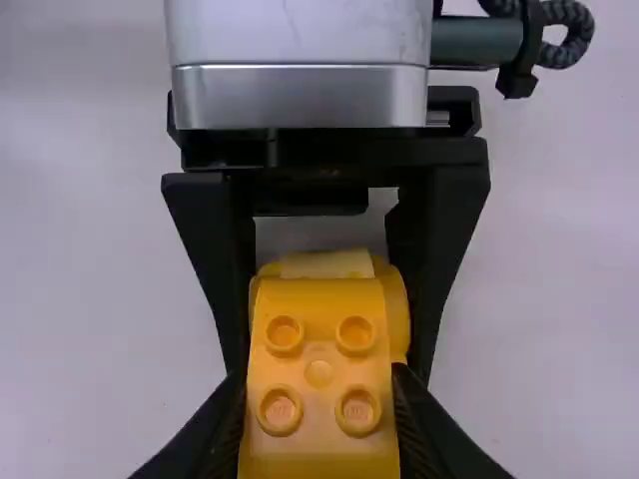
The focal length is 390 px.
- 40 centimetres — is the surface at (x=137, y=197) closer than that to the camera?
A) Yes B) No
- A
- So how far away from us is the surface at (x=123, y=367) in this picture?
A) 28.6 centimetres B) 15.5 centimetres
- B
- Along the viewing direction, how far away is the surface at (x=176, y=290)?
A) 8.3 centimetres B) 17.4 centimetres C) 3.9 centimetres
- B
- What distance separates the surface at (x=54, y=373) from the camera?
A) 31.8 centimetres B) 7.5 centimetres C) 15.4 centimetres
- C
- Say the depth of the surface at (x=178, y=345).
A) 16.0 centimetres B) 8.1 centimetres
- A
- Is the surface at (x=421, y=368) in front of the surface at (x=64, y=263), as seen from the camera?
A) No B) Yes
- B
- Estimate, in the real 3D scene, the distance from the surface at (x=176, y=290) to the surface at (x=54, y=373).
A) 5.5 centimetres B) 2.7 centimetres
- A
